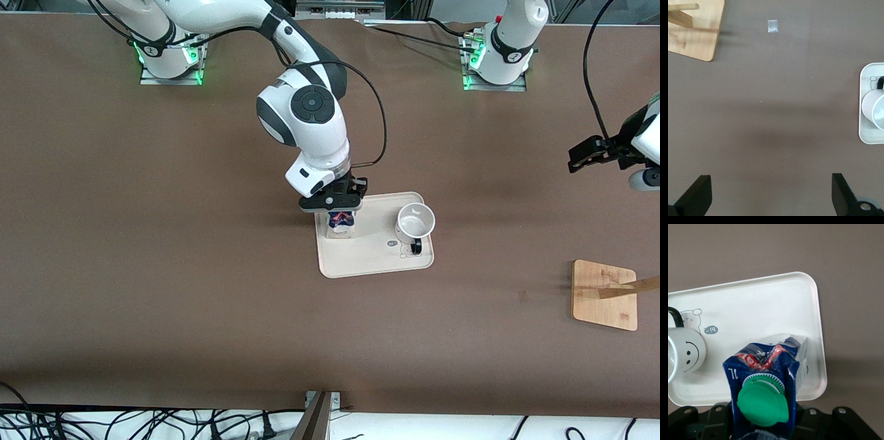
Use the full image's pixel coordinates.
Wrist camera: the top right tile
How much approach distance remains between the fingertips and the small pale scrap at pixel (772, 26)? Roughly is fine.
36 cm
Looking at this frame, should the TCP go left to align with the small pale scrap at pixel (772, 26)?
yes
